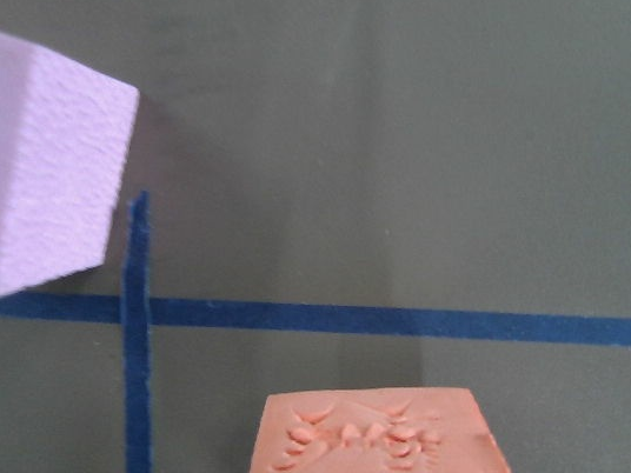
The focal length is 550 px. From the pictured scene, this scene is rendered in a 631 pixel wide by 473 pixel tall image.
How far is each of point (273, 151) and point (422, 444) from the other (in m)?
0.104

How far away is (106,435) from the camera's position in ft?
0.651

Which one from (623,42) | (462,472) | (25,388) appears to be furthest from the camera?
(25,388)

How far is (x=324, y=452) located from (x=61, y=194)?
0.097 meters

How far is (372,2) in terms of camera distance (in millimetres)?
178

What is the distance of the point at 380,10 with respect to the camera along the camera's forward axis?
0.585 ft

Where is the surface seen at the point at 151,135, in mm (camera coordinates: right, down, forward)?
(-55, -34, 187)

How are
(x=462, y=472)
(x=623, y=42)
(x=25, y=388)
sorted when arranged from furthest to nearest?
(x=25, y=388), (x=623, y=42), (x=462, y=472)

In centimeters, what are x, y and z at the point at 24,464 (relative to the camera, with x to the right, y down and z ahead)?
(-10.5, 8.2, 20.1)

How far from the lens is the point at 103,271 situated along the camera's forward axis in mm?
192

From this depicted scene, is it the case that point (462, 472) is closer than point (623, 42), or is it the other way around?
point (462, 472)

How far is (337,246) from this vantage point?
0.615ft

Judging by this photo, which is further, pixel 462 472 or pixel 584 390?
pixel 584 390

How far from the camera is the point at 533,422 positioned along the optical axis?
19.0cm

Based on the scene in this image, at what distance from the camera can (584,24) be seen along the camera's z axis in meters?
0.175

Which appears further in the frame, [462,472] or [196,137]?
[196,137]

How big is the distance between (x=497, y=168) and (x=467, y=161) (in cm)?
1.0

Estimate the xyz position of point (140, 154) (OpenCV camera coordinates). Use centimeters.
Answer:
(-5.9, -2.8, 18.8)

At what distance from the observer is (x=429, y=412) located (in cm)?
14.1

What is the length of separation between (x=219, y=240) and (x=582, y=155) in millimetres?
126

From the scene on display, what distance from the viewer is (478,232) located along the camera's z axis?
7.26 inches

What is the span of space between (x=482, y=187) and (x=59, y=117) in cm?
12.9
